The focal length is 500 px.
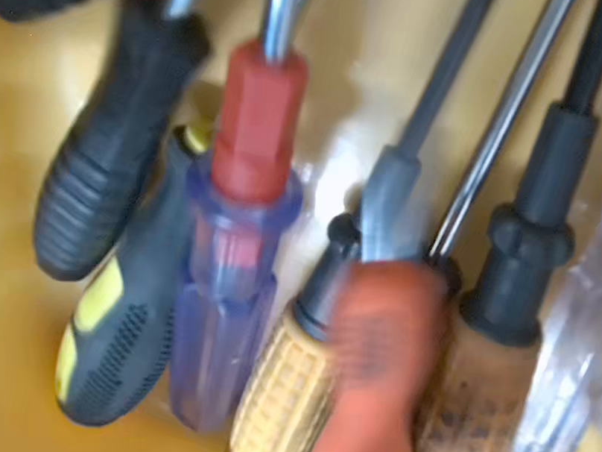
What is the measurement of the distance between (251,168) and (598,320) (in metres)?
0.08

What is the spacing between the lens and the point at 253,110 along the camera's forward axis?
99 mm

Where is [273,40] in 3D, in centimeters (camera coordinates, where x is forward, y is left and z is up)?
(9.5, 0.4, 3.2)

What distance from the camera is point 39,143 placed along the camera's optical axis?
0.425 feet

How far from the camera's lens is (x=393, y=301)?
4.12 inches

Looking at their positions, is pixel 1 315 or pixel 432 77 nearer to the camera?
pixel 432 77

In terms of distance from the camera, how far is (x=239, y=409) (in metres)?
0.14

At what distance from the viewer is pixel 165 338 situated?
0.13 metres

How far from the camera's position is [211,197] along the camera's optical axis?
0.11 meters

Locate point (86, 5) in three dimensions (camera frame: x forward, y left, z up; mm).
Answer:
(116, 45, 44)

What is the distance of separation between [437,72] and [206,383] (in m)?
0.09

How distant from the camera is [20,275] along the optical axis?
0.14 metres

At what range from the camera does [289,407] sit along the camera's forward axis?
0.12 meters

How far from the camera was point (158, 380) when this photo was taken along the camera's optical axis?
14.9 centimetres

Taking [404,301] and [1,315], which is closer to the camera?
[404,301]

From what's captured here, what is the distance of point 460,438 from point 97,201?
0.09 meters

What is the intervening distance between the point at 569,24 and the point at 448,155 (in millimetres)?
33

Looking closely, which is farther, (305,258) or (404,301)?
(305,258)

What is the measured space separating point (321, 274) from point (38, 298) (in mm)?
77

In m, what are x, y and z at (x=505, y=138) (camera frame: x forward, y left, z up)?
(0.101, -0.043, 0.017)
